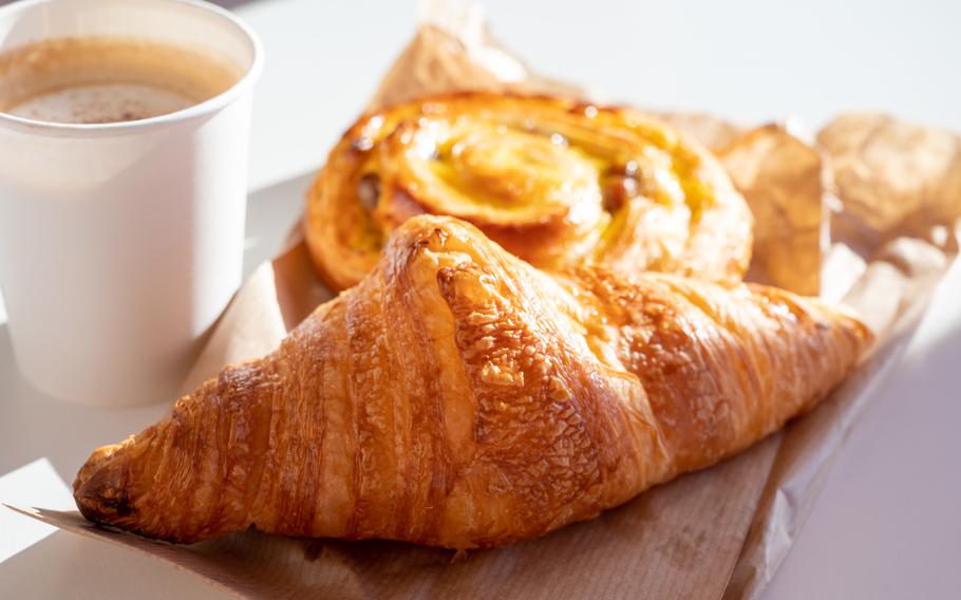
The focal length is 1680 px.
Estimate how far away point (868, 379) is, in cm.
39.9
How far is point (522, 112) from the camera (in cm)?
45.9
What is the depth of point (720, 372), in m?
0.364
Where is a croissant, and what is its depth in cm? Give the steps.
Location: (473, 399)
Opposite edges: (80, 475), (866, 330)
Size in the image = sqrt((866 - 80)^2 + (475 - 330)^2) = 799 px
Physical size ≈ 16.0 cm
Distance from the camera = focal length * physical size / size in the image = 1680 * 16.0 / 799 = 33.6 cm
